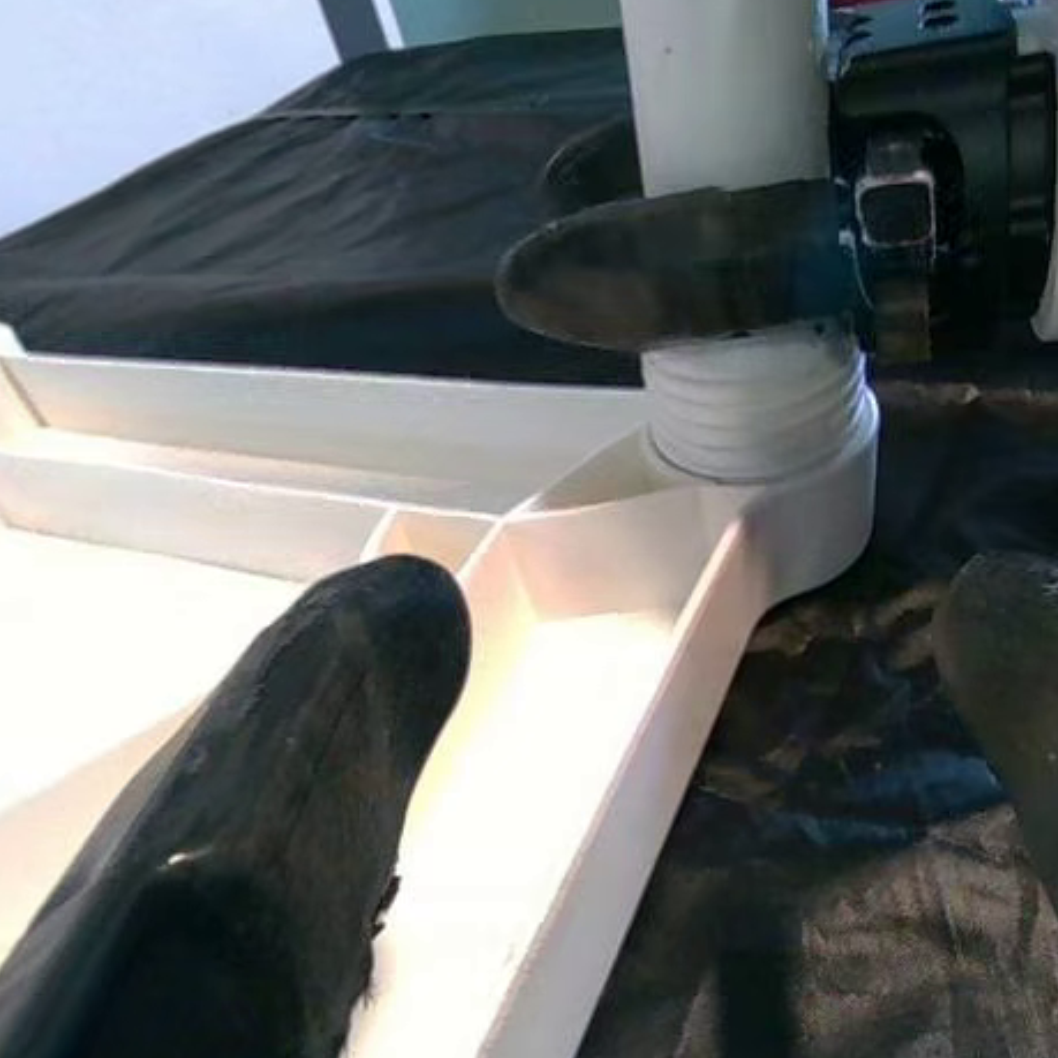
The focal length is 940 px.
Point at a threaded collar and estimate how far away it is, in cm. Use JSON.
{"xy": [757, 413], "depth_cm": 18.5}
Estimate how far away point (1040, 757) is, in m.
0.084
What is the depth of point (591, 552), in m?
0.203
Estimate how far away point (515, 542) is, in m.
0.203
